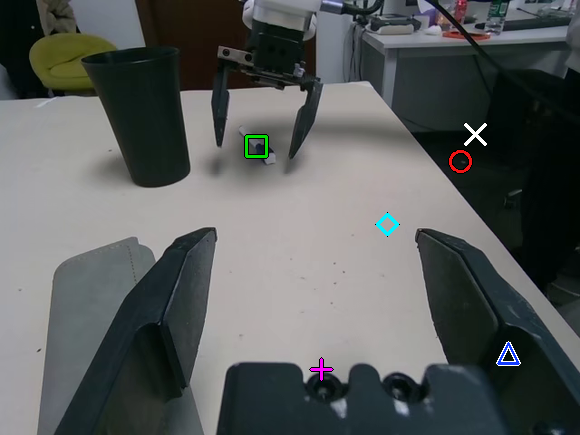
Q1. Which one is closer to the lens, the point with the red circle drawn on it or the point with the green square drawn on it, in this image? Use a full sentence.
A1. Between the point with the red circle drawn on it and the point with the green square drawn on it, the lens is nearest to the point with the green square drawn on it.

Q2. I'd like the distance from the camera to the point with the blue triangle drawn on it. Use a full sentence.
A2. The depth of the point with the blue triangle drawn on it is 77 millimeters.

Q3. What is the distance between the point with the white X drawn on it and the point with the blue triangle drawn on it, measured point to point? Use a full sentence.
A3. A string stretched from the point with the white X drawn on it to the point with the blue triangle drawn on it would measure 2757 millimeters.

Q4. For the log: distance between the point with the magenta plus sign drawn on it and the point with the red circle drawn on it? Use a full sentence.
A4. The distance from the point with the magenta plus sign drawn on it to the point with the red circle drawn on it is 2313 millimeters.

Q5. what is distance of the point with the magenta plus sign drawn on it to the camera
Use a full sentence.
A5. The point with the magenta plus sign drawn on it lies at roughly 188 millimeters from the camera.

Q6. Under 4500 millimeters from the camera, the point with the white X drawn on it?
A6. yes

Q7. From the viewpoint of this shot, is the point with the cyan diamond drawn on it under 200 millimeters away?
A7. no

